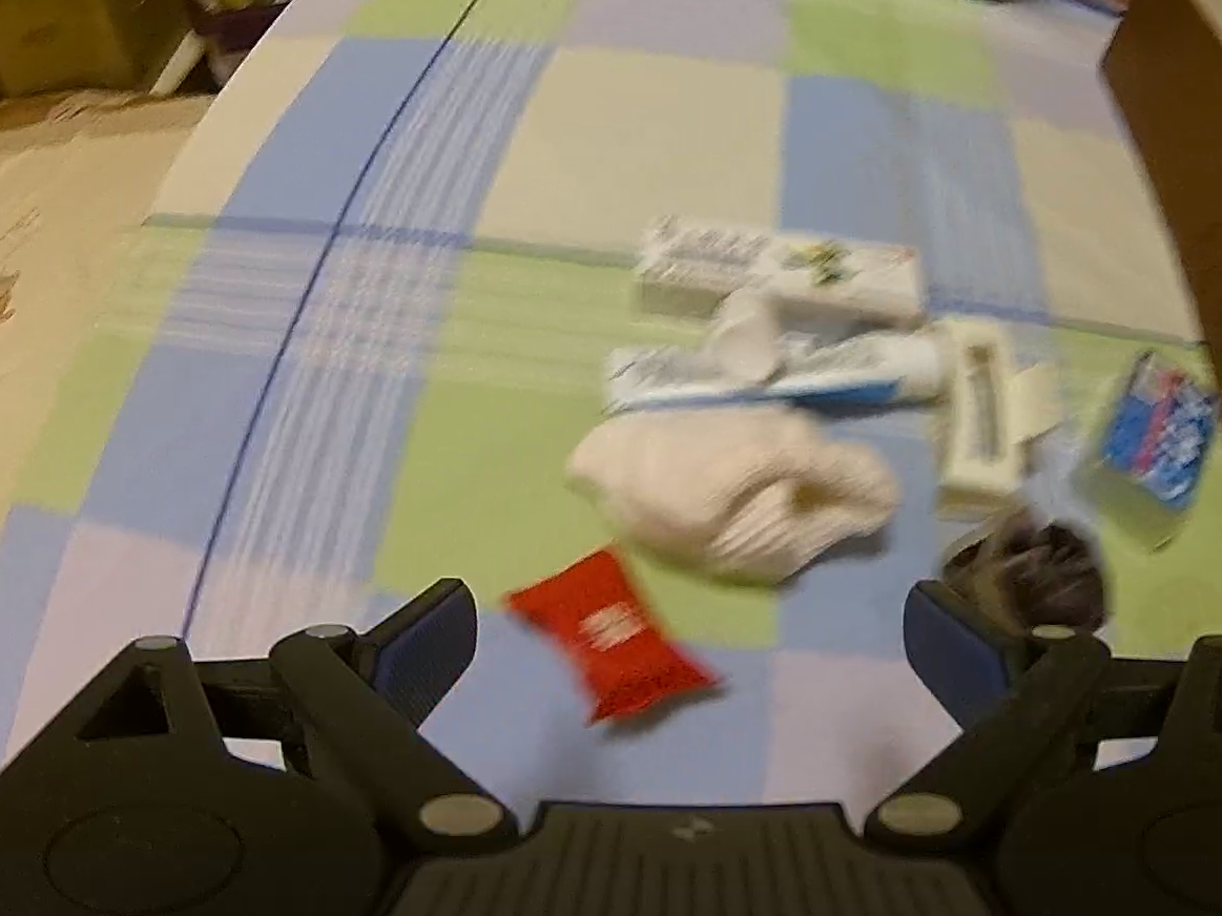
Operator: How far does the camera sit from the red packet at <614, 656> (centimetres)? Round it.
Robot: 24
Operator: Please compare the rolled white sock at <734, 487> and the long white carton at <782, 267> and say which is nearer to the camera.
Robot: rolled white sock
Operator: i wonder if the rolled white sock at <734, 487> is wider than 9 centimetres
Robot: No
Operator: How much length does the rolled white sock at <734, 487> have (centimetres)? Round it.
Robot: 12
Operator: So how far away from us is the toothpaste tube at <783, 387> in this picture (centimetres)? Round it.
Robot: 30
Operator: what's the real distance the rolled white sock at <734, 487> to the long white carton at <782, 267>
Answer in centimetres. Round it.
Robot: 13
